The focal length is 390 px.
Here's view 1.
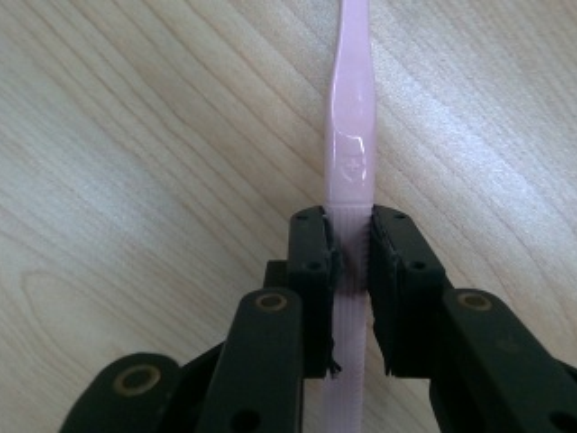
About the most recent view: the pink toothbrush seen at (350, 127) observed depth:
8.6 cm
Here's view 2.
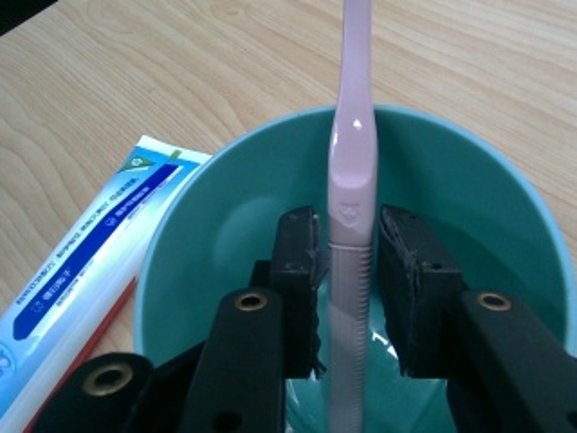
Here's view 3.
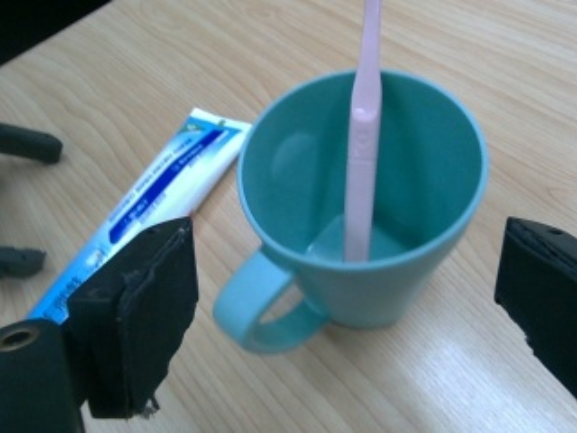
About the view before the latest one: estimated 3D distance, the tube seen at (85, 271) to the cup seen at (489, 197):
16.9 cm
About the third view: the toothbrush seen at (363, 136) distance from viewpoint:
15.4 cm
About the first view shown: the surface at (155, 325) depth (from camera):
13.5 cm
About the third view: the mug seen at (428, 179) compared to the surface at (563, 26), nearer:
the mug seen at (428, 179)
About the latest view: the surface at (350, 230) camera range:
17.1 cm
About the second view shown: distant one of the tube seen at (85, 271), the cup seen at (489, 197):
the tube
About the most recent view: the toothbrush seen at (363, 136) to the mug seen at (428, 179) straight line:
4.5 cm
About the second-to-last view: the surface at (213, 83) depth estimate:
26.6 cm
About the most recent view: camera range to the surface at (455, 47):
29.3 cm
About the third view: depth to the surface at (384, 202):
21.9 cm
